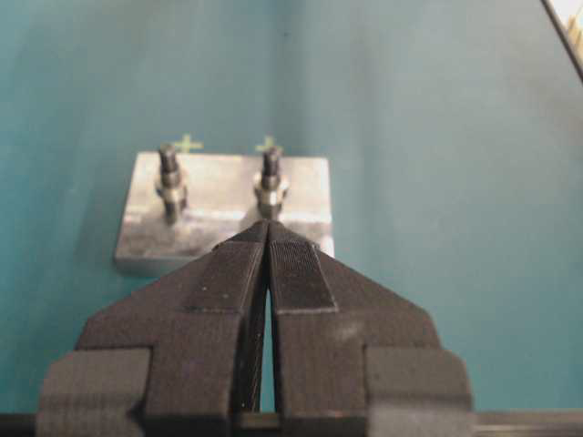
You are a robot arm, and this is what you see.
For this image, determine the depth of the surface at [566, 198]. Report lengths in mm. 443 mm
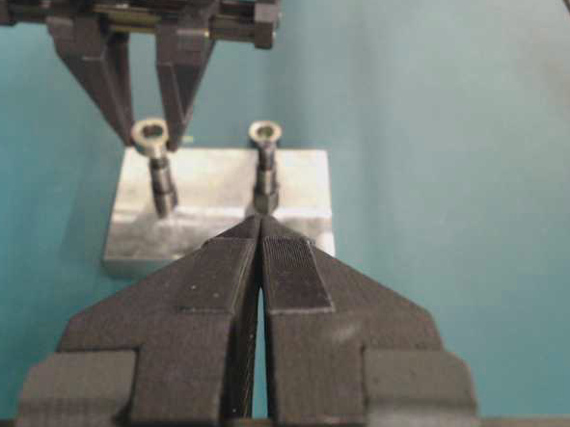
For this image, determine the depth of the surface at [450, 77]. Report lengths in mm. 521 mm
